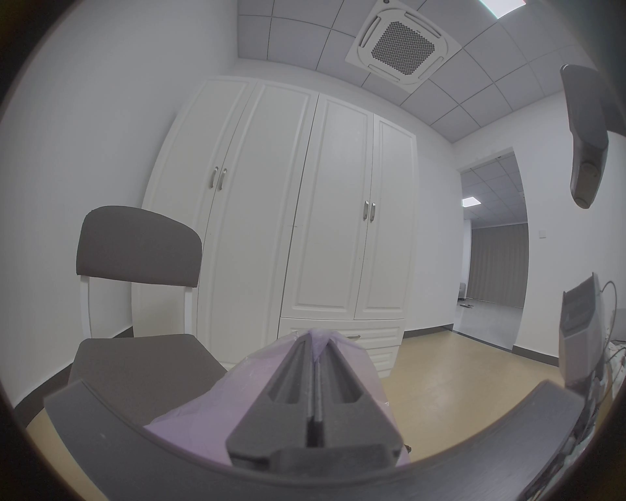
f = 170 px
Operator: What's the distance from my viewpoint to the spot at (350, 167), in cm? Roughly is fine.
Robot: 87 cm
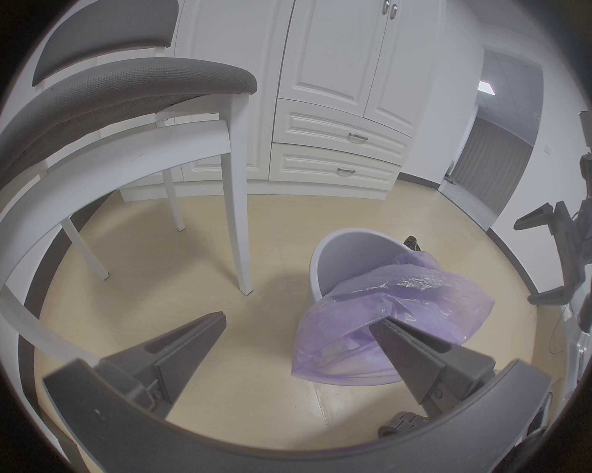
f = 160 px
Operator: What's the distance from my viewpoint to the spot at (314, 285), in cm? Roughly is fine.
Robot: 18 cm
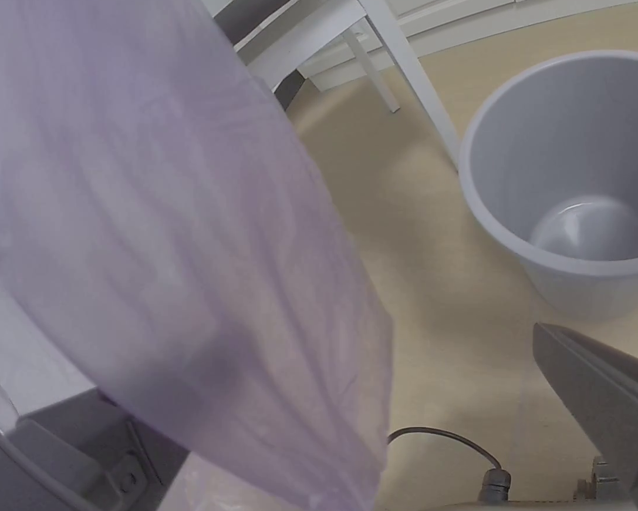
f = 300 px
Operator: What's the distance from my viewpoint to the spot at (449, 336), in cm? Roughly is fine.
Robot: 41 cm
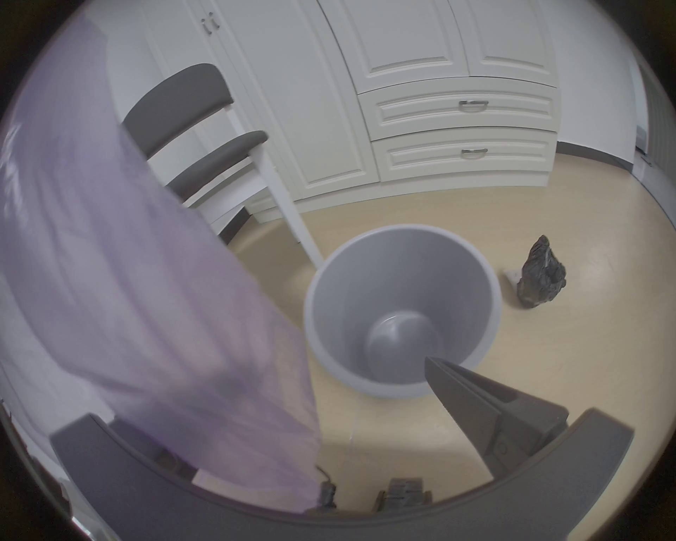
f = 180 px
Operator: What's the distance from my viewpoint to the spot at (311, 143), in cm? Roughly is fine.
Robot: 66 cm
